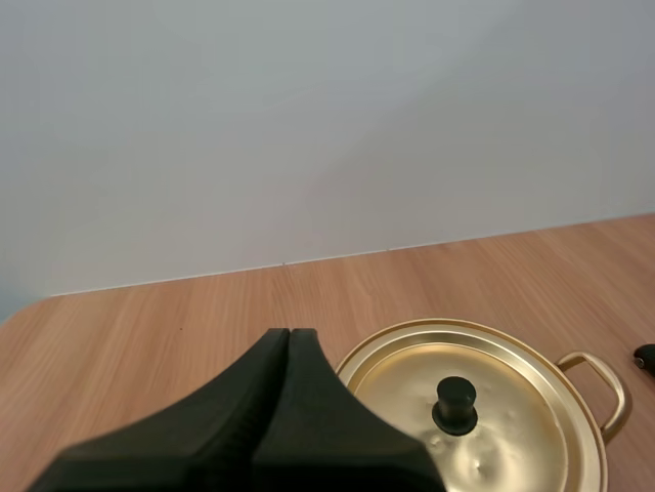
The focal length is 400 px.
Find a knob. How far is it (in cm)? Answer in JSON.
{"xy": [455, 405], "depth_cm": 23.1}
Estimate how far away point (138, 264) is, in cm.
49.6
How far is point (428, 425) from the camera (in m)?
0.246
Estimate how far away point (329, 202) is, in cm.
47.9
